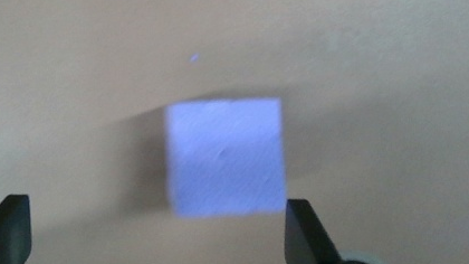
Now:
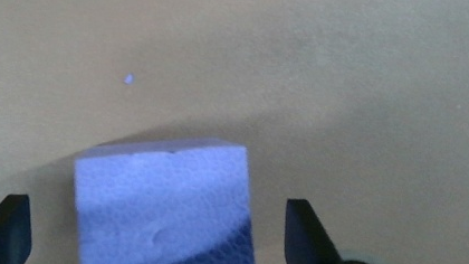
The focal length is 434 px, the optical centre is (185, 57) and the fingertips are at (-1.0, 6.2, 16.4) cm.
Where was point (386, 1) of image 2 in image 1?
[384, 5]
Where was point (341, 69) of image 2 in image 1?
[347, 55]
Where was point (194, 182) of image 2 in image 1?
[236, 141]
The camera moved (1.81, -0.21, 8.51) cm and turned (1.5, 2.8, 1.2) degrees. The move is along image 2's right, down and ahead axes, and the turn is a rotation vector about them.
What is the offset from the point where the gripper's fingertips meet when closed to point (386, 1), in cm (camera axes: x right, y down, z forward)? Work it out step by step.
Same point in image 1: (384, 5)
Lens distortion: small
Corrected for the turn = (384, 5) rotated by (-1.5, -2.8, -1.2) degrees = (357, 14)
Disparity in x = 357 - 386 = -29 px
Pixels from centre = 357 - 185 = 172 px
Depth = (focal length * move right - pixels from centre * move ahead) / disparity = (434 * 1.81 - 172 * 8.51) / (-29) = (785.54 - 1463.72) / (-29) = -678.18 / (-29) = 23.4 cm
Right of the camera = (x - centre x) * depth / focal length = (386 - 185) * 23.4 / 434 = 10.8 cm
Down from the camera = (y - centre y) * depth / focal length = (1 - 57) * 23.4 / 434 = -3.0 cm
From the fingertips = (right, down, depth) - fingertips = (10.8, -3.0, 23.4) - (-1.0, 6.2, 16.4) = (11.8, -9.2, 7.0) cm
Is that point where the fingertips would close? no
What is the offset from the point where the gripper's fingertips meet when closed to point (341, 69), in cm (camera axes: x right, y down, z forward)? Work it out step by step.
Same point in image 1: (347, 55)
Lens distortion: small
Corrected for the turn = (347, 55) rotated by (-1.5, -2.8, -1.2) degrees = (323, 63)
Disparity in x = 323 - 341 = -18 px
Pixels from centre = 323 - 185 = 138 px
Depth = (focal length * move right - pixels from centre * move ahead) / disparity = (434 * 1.81 - 138 * 8.51) / (-18) = (785.54 - 1174.38) / (-18) = -388.84 / (-18) = 21.6 cm
Right of the camera = (x - centre x) * depth / focal length = (341 - 185) * 21.6 / 434 = 7.8 cm
Down from the camera = (y - centre y) * depth / focal length = (69 - 57) * 21.6 / 434 = 0.6 cm
From the fingertips = (right, down, depth) - fingertips = (7.8, 0.6, 21.6) - (-1.0, 6.2, 16.4) = (8.8, -5.6, 5.2) cm
Is that point where the fingertips would close? no
